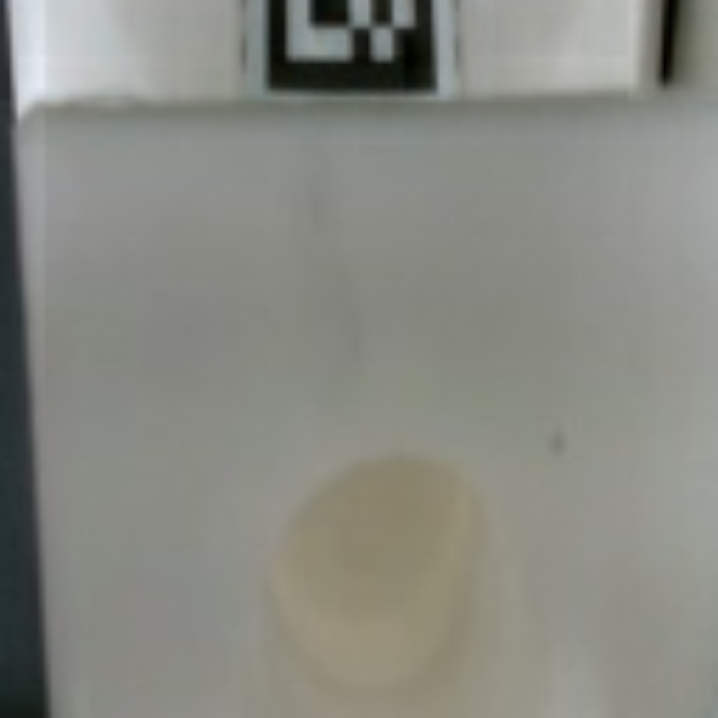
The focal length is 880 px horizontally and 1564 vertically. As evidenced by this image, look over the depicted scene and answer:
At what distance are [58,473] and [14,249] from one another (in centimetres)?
6.0

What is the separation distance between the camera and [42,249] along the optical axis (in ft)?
0.23

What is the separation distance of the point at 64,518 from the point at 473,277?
0.04 metres

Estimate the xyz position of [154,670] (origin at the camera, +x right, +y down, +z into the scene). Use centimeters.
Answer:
(-1.7, 1.5, 7.5)

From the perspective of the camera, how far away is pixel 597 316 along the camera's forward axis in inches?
2.88

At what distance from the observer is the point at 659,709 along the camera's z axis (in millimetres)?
80

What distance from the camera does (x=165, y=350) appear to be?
2.78 inches

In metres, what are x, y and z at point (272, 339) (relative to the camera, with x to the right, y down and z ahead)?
(-0.007, -0.001, 0.071)

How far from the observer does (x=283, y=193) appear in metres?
0.07

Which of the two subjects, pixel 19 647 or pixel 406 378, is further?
pixel 19 647

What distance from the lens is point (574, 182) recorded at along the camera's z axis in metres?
0.07

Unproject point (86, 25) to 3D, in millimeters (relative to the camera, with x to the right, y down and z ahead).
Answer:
(-29, -20, 93)

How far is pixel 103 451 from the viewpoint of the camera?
71 mm

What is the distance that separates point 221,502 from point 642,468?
0.04 meters

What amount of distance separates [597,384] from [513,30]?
1.22 inches

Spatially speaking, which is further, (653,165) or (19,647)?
(19,647)

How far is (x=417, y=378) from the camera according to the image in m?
0.07

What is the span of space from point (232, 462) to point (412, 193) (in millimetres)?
19

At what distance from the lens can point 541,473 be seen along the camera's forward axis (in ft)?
0.25

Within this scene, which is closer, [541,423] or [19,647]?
[541,423]
